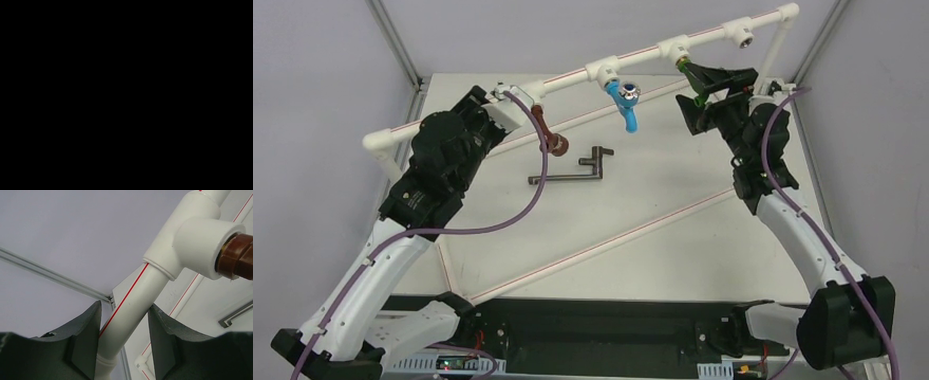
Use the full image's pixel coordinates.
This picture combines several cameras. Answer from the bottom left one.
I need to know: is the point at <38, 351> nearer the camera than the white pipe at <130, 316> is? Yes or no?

yes

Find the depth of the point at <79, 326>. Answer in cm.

approx. 8.7 cm

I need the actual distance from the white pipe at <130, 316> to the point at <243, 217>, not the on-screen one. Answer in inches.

approx. 21.2 in

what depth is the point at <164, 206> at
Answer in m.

approx. 0.551 m

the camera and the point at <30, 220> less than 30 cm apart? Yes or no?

no

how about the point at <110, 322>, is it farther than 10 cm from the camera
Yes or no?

yes

